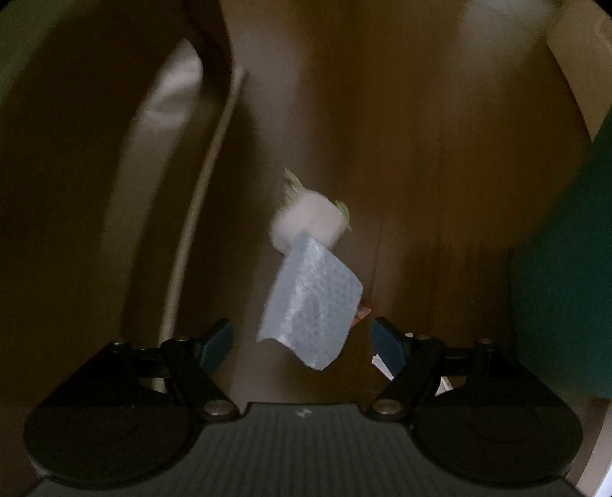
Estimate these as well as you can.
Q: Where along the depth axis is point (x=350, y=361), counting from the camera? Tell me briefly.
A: Its depth is about 32.1 centimeters.
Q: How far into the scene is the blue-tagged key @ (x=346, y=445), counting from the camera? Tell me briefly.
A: I can't spot any blue-tagged key.
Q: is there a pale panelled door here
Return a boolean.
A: false
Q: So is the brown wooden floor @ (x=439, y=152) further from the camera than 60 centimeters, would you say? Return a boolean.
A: false
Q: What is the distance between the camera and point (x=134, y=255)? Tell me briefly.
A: About 30.3 centimeters from the camera.
